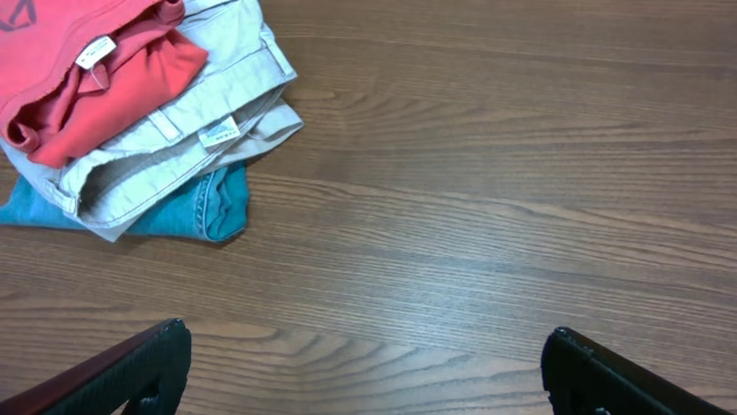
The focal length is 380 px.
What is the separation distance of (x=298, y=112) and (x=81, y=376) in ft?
1.363

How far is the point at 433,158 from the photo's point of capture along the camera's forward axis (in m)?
0.426

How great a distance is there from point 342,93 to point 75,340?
380 millimetres

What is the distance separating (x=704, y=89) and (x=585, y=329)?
13.96 inches

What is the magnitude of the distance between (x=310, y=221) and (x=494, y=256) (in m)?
0.195

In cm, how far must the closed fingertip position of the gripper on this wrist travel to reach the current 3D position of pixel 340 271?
28.6

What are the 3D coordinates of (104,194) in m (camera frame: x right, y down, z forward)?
(-0.239, -0.013, 0.333)

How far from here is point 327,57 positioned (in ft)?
1.586

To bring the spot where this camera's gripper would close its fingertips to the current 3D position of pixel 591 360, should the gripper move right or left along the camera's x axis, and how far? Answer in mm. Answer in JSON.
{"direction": "right", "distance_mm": 46}

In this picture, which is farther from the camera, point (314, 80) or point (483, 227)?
point (314, 80)

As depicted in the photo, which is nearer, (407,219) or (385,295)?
(385,295)

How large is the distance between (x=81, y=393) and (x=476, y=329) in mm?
342

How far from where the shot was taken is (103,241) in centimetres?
39.1

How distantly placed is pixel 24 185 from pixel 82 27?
0.616ft

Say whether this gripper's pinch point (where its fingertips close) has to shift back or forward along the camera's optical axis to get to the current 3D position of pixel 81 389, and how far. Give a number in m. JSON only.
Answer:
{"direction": "back", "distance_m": 0.035}

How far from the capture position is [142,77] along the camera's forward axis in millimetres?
315

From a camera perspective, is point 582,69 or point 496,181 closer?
point 496,181

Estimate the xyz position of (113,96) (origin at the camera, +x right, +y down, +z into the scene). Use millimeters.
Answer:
(-211, -92, 305)

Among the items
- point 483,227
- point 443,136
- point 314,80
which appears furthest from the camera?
point 314,80

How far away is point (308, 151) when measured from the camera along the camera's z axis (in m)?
0.430

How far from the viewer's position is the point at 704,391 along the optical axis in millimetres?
336

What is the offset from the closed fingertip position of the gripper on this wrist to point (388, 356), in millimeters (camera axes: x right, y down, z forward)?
(18, 104, 253)

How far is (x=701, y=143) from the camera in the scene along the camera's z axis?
43.3 centimetres

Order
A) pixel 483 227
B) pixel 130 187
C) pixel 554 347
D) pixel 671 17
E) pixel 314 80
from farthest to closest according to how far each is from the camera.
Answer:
pixel 671 17, pixel 314 80, pixel 483 227, pixel 130 187, pixel 554 347

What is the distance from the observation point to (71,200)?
301mm

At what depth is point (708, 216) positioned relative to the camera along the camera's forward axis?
1.310 ft

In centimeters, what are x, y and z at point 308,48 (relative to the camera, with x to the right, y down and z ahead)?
(-8.2, -20.9, 48.9)
